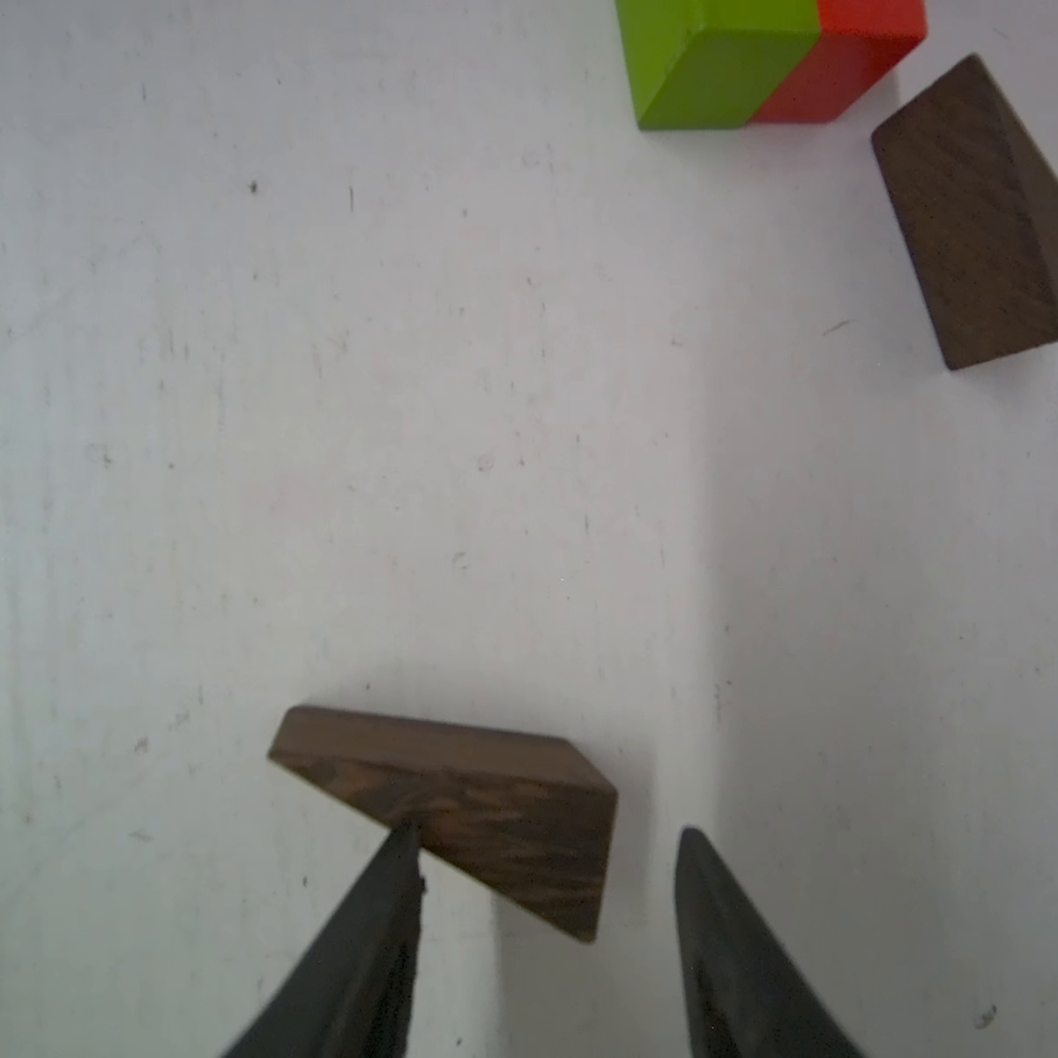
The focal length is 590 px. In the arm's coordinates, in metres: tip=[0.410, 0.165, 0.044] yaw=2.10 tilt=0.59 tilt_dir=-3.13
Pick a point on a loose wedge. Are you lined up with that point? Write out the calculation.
Loose wedge: at (471, 807)
Spot straight below the gripper: (525, 842)
Error right in the picture ~ -0.009 m
Error up in the picture ~ 0.006 m
Picture right, in the arm's axes = (cos(yaw), sin(yaw)) = (cos(2.10), sin(2.10)) = (-0.505, 0.863)
Picture up, in the arm's axes = (-sin(yaw), cos(yaw)) = (-0.863, -0.505)
Move = error right * picture right + error up * picture up = -0.009 * (-0.505, 0.863) + 0.006 * (-0.863, -0.505) = (-0.001, -0.011) m
New position = tip + move = (0.410, 0.165) + (-0.001, -0.011) = (0.409, 0.154) m
Length of the move = sqrt((-0.001)**2 + (-0.011)**2) = 0.011 m
Lined up (within 0.02 m)? 0.011 < 0.02, so yes
